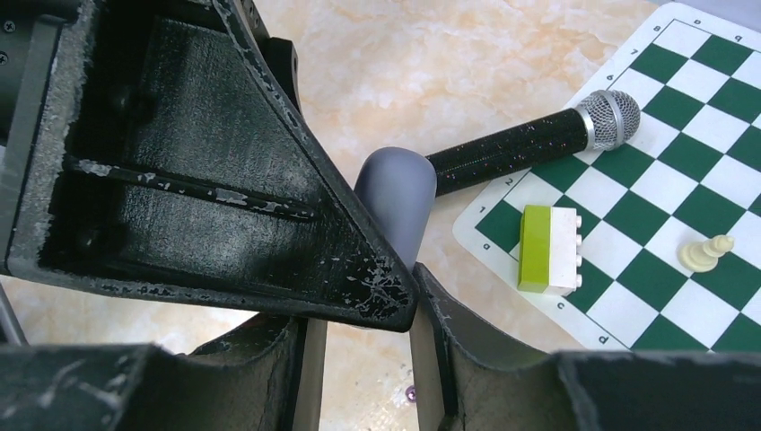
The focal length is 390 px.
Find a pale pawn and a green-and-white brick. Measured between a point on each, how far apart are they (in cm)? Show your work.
Pale pawn: pixel (706, 252), depth: about 27.6 cm
Green-and-white brick: pixel (547, 249), depth: about 29.6 cm
Gap in the image plane: about 10.7 cm
Depth gap = 29.6 - 27.6 = 2.0 cm
Distance = sqrt(gap in the image plane^2 + depth gap^2) = sqrt(10.7^2 + 2.0^2) = 10.9 cm
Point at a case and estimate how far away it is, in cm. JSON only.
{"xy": [396, 202], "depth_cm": 11.8}
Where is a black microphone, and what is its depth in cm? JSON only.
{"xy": [529, 144], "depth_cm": 32.7}
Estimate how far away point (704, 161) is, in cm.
32.5
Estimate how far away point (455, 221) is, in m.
0.353
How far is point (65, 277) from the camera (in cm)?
7.5
